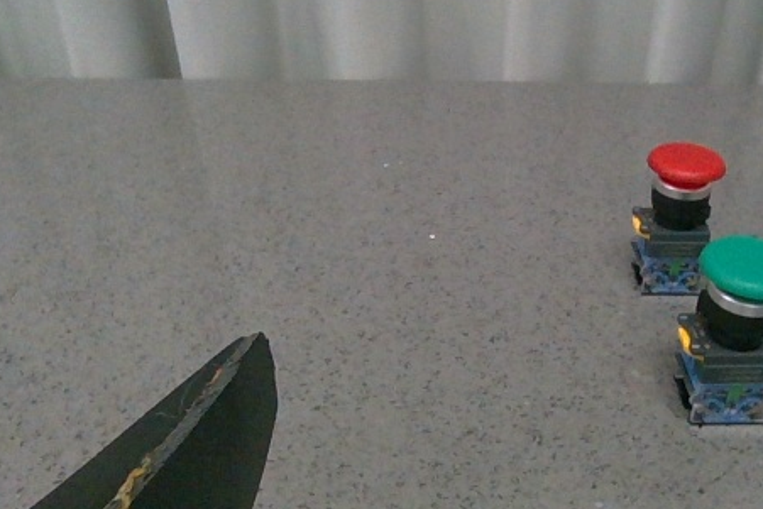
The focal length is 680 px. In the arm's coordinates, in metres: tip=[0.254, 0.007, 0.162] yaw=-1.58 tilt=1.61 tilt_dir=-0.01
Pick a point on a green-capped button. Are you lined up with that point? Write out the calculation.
Green-capped button: at (752, 271)
Going straight down, the gripper lands: below the picture
Offset right in the picture: about 0.102 m
Offset up in the picture: about 0.136 m
Picture right, in the arm's axes = (cos(yaw), sin(yaw)) = (cos(-1.58), sin(-1.58)) = (-0.009, -1.000)
Picture up, in the arm's axes = (-sin(yaw), cos(yaw)) = (1.000, -0.009)
Move = offset right * picture right + offset up * picture up = 0.102 * (-0.009, -1.000) + 0.136 * (1.000, -0.009) = (0.135, -0.103) m
New position = tip + move = (0.254, 0.007) + (0.135, -0.103) = (0.389, -0.096) m
Length of the move = sqrt(0.135^2 + (-0.103)^2) = 0.170 m
Lined up (within 0.02 m)? 0.170 >= 0.02, so no
